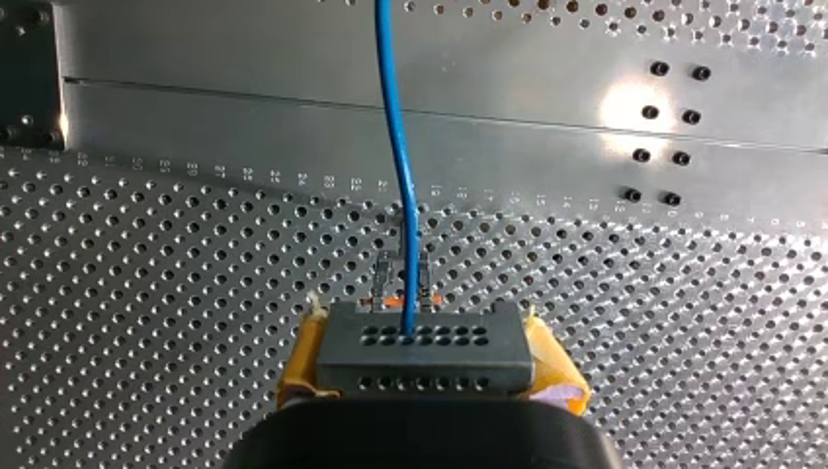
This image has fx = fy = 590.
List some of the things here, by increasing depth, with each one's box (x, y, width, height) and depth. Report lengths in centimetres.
- black screw: [23, 10, 28, 17], 39.4 cm
- black metal plate: [0, 0, 64, 149], 41.1 cm
- black screw: [0, 125, 18, 18], 41.5 cm
- black screw: [35, 129, 27, 18], 41.9 cm

